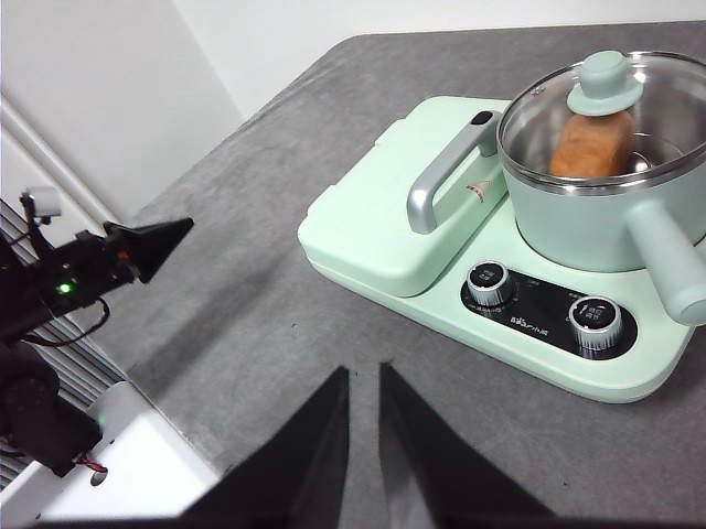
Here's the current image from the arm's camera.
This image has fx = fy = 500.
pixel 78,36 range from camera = 125.0 centimetres
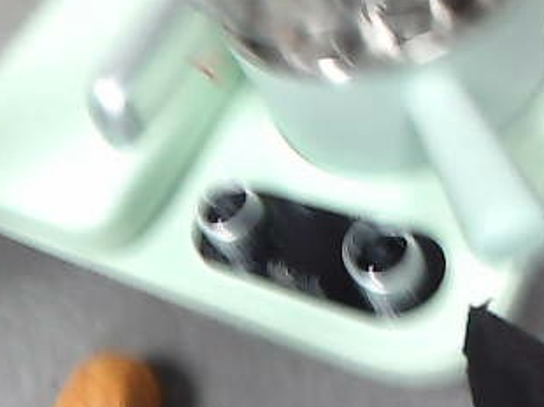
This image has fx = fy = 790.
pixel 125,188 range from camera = 41.5 centimetres
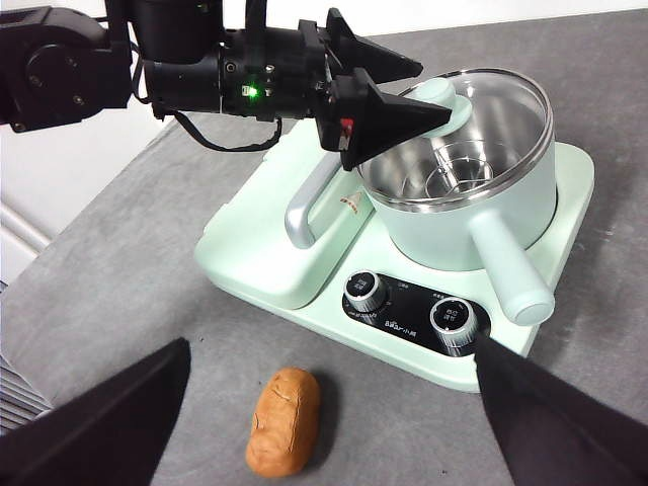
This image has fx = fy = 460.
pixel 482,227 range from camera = 33.1 centimetres
